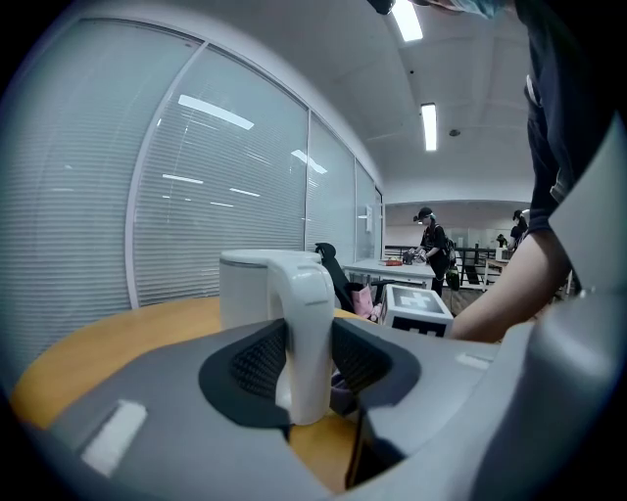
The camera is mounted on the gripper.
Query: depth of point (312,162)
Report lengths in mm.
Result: It's roughly 1194 millimeters from the lens.
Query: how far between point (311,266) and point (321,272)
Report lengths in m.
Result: Estimated: 0.009 meters.
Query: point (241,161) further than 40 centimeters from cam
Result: Yes
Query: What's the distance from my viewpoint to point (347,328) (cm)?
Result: The camera is 9.2 centimeters from point (347,328).
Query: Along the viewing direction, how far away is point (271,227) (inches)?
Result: Looks like 36.5 inches.
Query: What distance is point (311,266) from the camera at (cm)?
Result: 10.7 centimeters, roughly.
